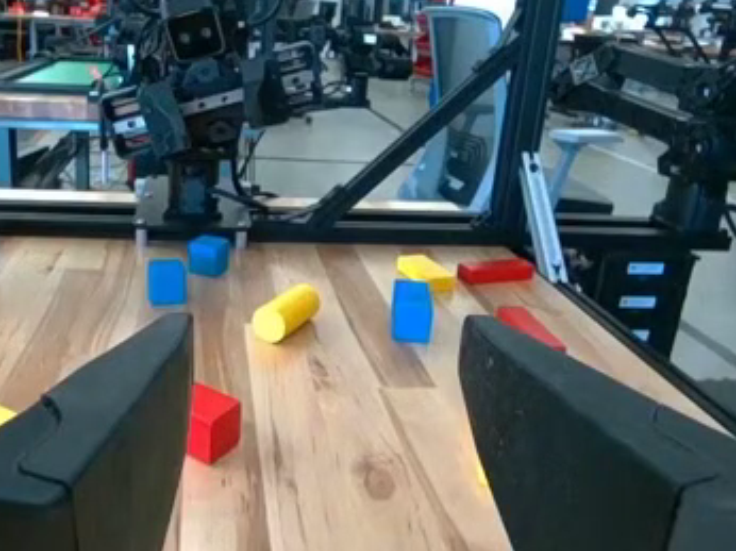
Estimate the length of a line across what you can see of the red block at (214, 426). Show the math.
Physical size: about 3.9 cm
Endpoints: (211, 463), (218, 393)
Apparent size = sqrt((218 - 211)^2 + (463 - 393)^2) = 70 px
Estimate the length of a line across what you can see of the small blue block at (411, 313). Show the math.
Physical size: about 5.1 cm
Endpoints: (411, 281), (411, 341)
Apparent size = 341 - 281 = 60 px
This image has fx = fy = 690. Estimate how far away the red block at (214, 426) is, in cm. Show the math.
Distance from the camera = focal length * physical size / apparent size = 690 * 3.9 / 70 = 38.4 cm
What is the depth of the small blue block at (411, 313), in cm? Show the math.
Distance from the camera = focal length * physical size / apparent size = 690 * 5.1 / 60 = 58.6 cm
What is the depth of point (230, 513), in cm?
36.3
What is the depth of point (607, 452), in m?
0.071
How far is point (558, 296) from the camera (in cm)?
67.2
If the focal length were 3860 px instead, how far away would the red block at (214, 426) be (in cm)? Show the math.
Distance from the camera = focal length * physical size / apparent size = 3860 * 3.9 / 70 = 215.1 cm
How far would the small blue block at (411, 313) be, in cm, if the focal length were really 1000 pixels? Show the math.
Distance from the camera = focal length * physical size / apparent size = 1000 * 5.1 / 60 = 85.0 cm
